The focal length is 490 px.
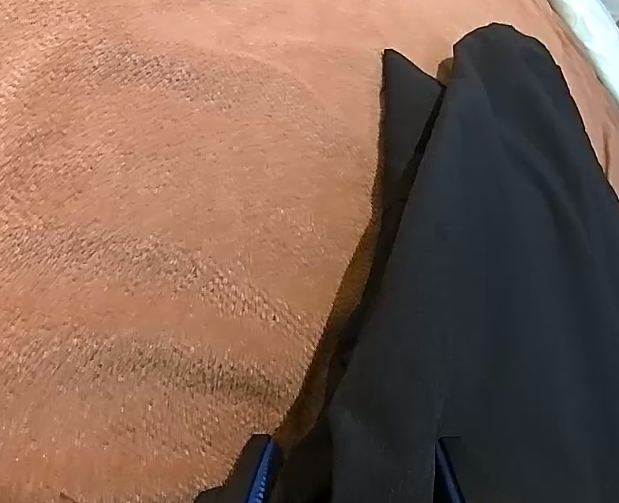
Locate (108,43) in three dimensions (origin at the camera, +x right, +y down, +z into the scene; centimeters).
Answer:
(-5.8, -6.1, 12.2)

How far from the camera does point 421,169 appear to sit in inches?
6.65

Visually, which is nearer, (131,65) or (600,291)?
(131,65)

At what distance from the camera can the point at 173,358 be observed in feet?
0.341

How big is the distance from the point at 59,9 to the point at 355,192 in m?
0.114

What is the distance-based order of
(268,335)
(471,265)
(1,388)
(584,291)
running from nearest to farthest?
(1,388) → (268,335) → (471,265) → (584,291)

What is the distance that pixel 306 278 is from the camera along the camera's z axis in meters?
0.138

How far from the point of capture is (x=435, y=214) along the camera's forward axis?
16.0 cm

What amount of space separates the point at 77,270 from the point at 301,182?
0.076 meters

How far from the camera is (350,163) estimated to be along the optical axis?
17.1 centimetres

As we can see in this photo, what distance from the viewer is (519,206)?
0.688 feet

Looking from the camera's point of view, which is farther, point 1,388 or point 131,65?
point 131,65

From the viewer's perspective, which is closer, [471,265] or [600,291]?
[471,265]

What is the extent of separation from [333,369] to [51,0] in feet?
0.442

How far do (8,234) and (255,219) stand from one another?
66 millimetres

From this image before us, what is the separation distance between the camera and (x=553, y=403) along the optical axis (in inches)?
7.13

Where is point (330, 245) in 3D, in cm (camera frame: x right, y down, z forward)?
(0.6, -0.2, 14.9)

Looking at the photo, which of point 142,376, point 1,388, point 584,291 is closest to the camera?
point 1,388

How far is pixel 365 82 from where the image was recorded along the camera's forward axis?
0.200 metres

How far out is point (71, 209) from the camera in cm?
10.1

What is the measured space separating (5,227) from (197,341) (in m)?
0.051

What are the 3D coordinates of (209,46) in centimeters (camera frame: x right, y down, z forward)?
(-3.3, -6.8, 14.8)

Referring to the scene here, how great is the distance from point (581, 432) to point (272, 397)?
6.19 inches
